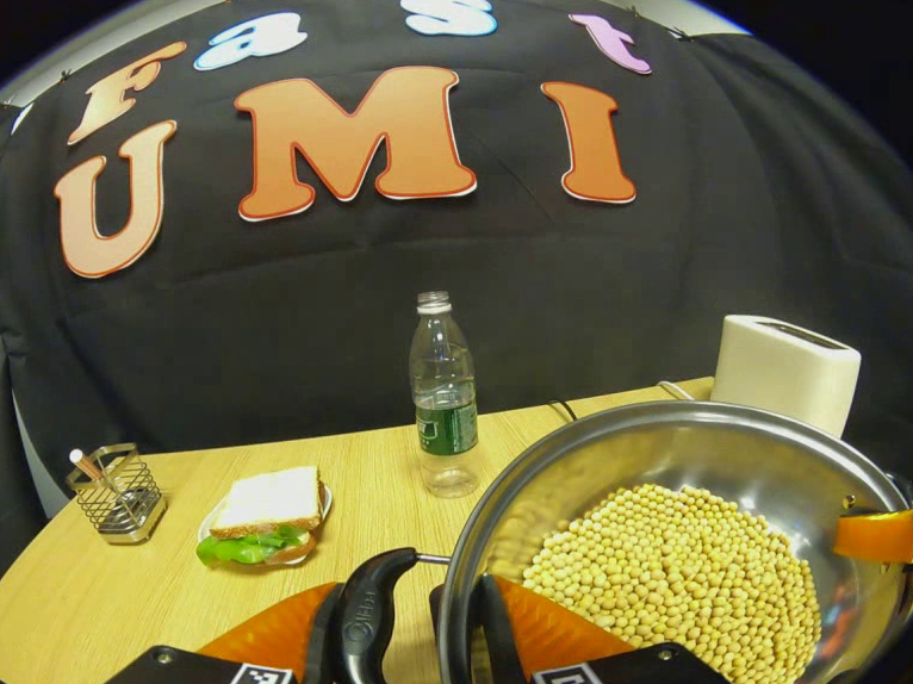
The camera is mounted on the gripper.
Prompt: To drag a selection box from the center of the bottle at (441, 368) to the center of the black handle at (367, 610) in top-origin pixel coordinates, would the y displacement be positive or negative?
Response: positive

Prompt: Using a depth slice that isolates whichever of the black handle and the bottle at (441, 368) is nearer, would the slice exclude the bottle at (441, 368)?
Response: yes

Prompt: If the photo were rotated 90 degrees clockwise, which would be further right: the black handle or the bottle at (441, 368)?
Response: the bottle

